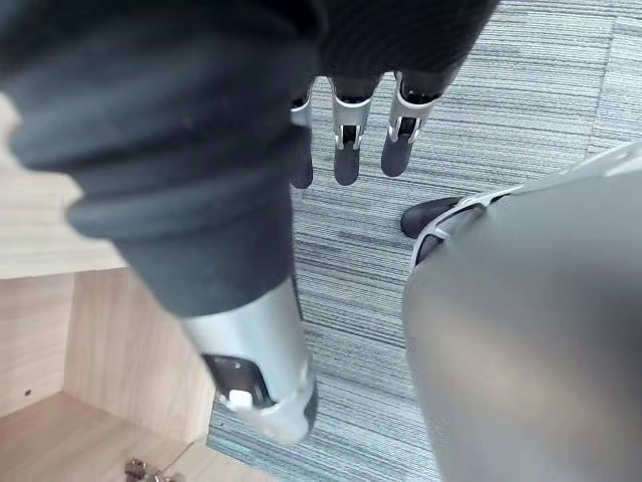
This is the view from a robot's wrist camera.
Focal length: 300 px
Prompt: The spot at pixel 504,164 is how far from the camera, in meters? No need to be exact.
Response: Roughly 0.53 meters.

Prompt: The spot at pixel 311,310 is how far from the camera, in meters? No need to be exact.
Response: Roughly 0.63 meters.

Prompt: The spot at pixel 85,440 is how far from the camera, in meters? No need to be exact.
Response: Roughly 0.58 meters.

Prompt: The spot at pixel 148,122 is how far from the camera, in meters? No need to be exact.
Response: Roughly 0.04 meters.

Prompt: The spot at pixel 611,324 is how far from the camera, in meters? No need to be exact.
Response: Roughly 0.10 meters.

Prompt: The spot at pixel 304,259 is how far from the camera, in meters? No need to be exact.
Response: Roughly 0.63 meters.

